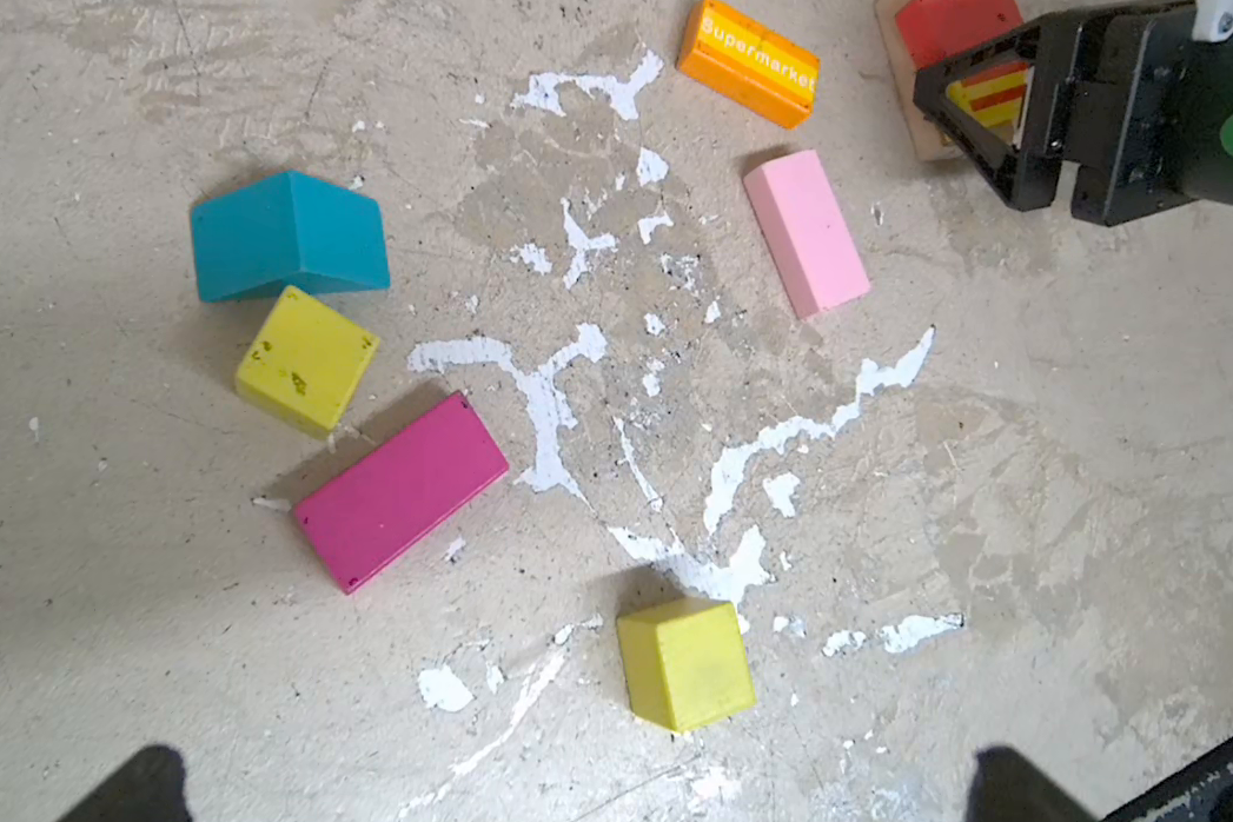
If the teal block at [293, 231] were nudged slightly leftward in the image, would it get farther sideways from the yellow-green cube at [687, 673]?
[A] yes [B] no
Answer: A
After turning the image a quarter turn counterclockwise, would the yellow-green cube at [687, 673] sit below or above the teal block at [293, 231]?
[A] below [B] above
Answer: B
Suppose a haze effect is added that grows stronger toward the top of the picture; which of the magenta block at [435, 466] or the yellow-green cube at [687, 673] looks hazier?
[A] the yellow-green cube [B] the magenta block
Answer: B
